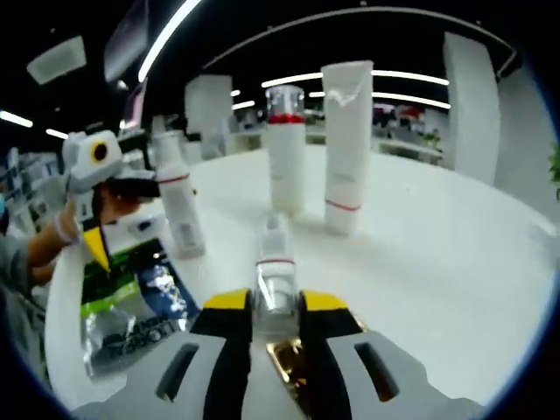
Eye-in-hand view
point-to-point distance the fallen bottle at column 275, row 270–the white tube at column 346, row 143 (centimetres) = 13.0
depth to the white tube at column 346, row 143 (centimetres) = 16.1
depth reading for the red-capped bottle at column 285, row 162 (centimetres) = 21.4
